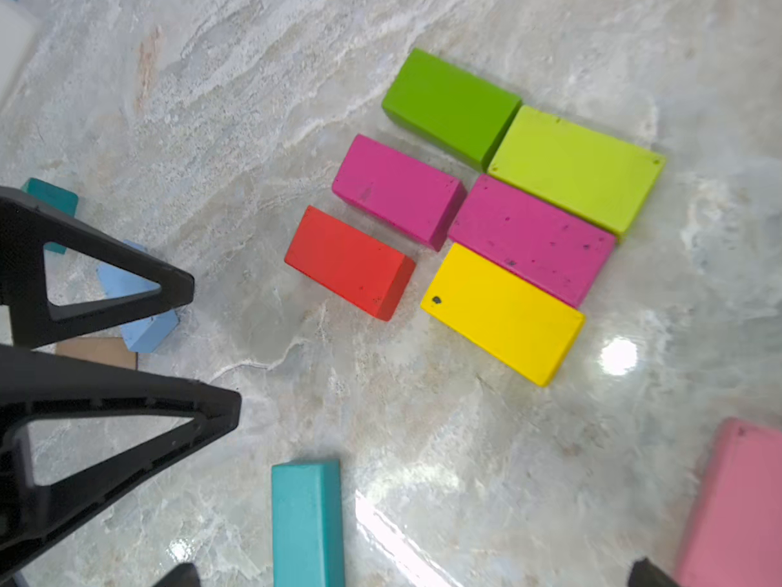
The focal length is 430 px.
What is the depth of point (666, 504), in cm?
15.7
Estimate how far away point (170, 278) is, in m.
0.21
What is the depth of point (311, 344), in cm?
22.0
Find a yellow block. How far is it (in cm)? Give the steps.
Pixel: (502, 311)
Edges: (435, 276), (566, 353)
Span in the image = √((566 − 435)² + (353 − 276)²) = 152 px
Actual span ≈ 6.1 cm
Depth = focal length × actual span / span in the image = 430 × 6.1 / 152 = 17.3 cm
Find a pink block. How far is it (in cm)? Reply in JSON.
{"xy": [769, 481], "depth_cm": 13.6}
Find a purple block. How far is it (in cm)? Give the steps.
Pixel: (554, 249)
Edges: (465, 200), (597, 273)
Span in the image = √((597 − 465)² + (273 − 200)²) = 151 px
Actual span ≈ 6.0 cm
Depth = focal length × actual span / span in the image = 430 × 6.0 / 151 = 17.1 cm
